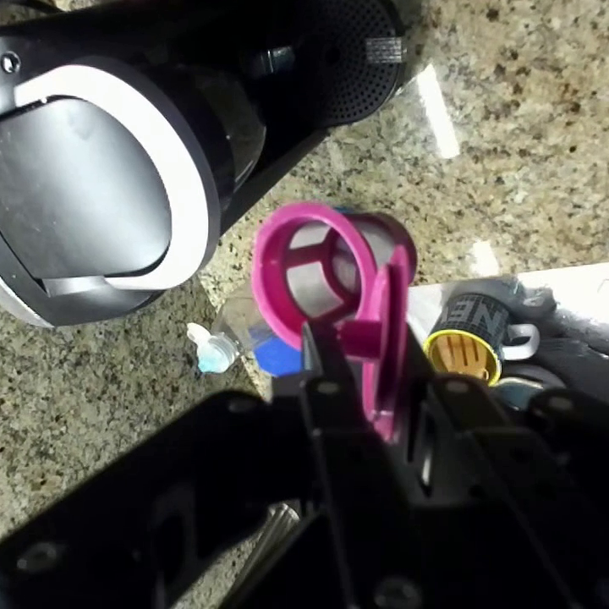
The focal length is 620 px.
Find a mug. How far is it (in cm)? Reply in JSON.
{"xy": [469, 345], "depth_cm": 74.7}
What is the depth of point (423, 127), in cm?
54.7
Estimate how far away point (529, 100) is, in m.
0.49
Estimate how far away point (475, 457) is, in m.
0.10
